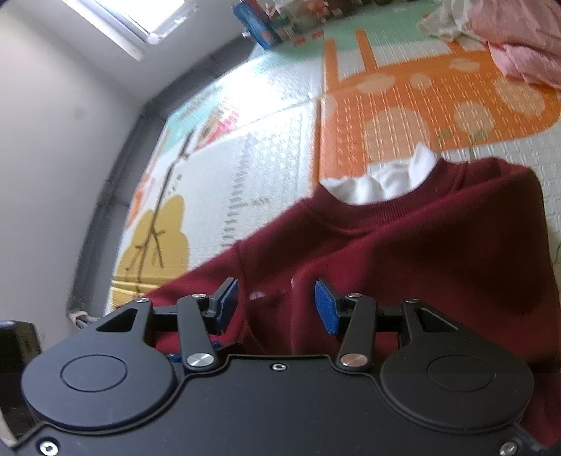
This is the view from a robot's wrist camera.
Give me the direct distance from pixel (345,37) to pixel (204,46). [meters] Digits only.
1.083
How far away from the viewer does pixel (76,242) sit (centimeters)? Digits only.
109.4
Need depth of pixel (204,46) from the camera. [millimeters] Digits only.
1134
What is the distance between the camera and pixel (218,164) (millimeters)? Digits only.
411
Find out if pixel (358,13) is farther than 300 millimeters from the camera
yes
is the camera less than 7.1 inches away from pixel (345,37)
no
